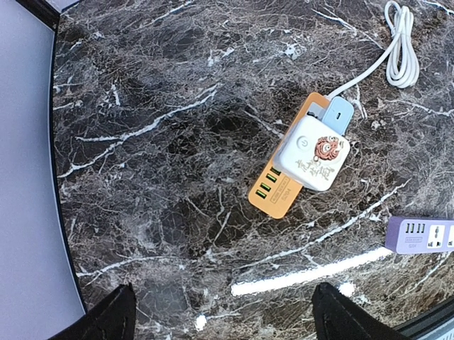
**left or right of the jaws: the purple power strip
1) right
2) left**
1)

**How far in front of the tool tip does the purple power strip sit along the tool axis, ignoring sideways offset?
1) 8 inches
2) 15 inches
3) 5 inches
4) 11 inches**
3)

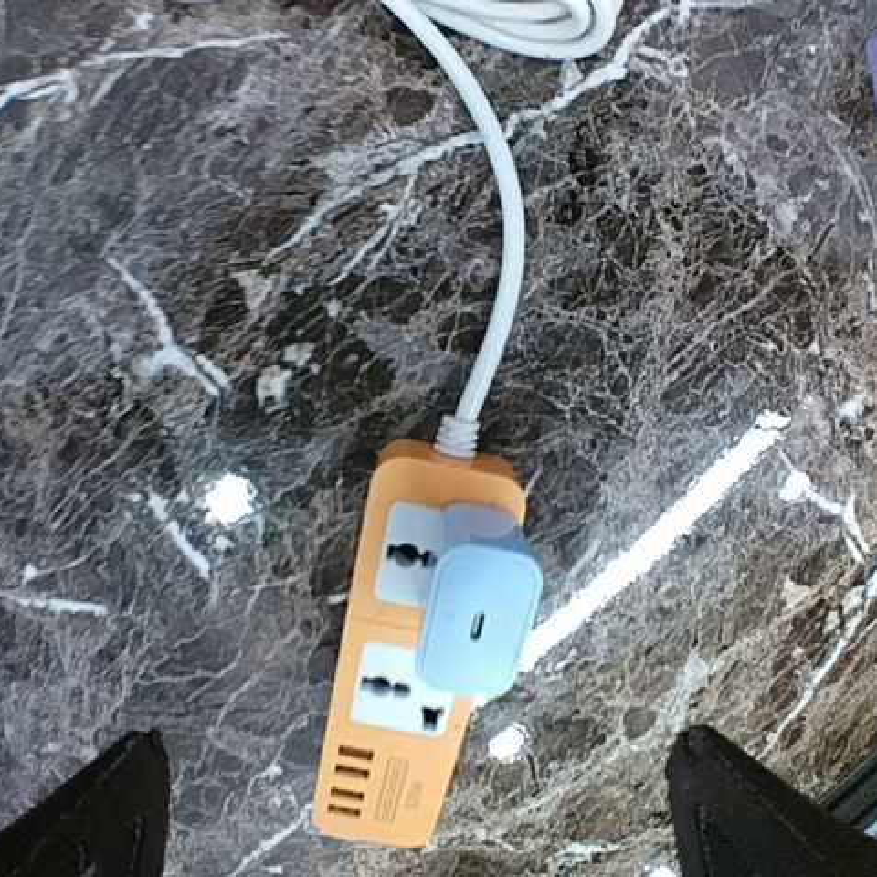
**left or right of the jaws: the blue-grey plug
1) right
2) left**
1)

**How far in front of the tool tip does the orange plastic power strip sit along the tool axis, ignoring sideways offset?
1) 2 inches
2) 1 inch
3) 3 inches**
3)

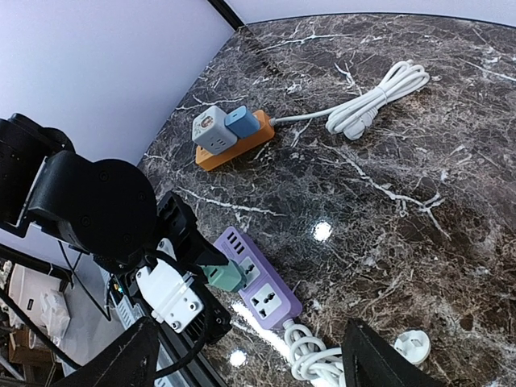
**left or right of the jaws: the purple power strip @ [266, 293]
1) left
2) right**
2)

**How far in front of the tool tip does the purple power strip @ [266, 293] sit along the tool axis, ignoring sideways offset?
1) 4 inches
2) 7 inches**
2)

